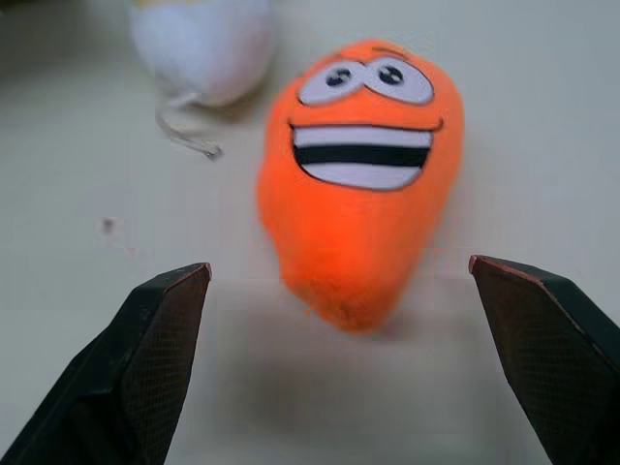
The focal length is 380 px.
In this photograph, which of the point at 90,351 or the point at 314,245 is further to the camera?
the point at 314,245

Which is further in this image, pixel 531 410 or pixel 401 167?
pixel 401 167

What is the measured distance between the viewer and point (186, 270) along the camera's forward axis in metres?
0.093

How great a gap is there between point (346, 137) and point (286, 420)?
80 millimetres

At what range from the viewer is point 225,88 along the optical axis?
6.17 inches

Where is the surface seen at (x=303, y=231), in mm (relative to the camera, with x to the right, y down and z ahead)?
(0, 0, 104)

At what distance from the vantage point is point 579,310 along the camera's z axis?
0.067 metres

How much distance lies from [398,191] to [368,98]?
34 millimetres

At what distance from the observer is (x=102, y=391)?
57mm

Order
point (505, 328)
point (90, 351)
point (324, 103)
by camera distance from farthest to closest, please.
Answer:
point (324, 103), point (505, 328), point (90, 351)

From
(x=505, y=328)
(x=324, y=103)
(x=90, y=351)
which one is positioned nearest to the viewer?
(x=90, y=351)

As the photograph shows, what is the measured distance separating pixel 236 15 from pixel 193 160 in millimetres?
61

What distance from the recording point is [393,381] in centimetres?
10.6

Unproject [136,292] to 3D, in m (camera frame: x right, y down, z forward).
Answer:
(-0.033, 0.012, 0.075)

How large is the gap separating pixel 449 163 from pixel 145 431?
104 millimetres

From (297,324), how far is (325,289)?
0.066 ft

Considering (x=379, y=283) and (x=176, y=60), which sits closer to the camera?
(x=379, y=283)

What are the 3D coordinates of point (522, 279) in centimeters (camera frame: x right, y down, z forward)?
(4.5, 1.0, 7.9)

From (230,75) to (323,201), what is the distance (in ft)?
0.272

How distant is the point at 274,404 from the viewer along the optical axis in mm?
99

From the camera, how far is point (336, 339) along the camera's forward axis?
0.113 meters

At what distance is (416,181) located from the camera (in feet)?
0.352

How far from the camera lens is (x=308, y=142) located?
0.115 m
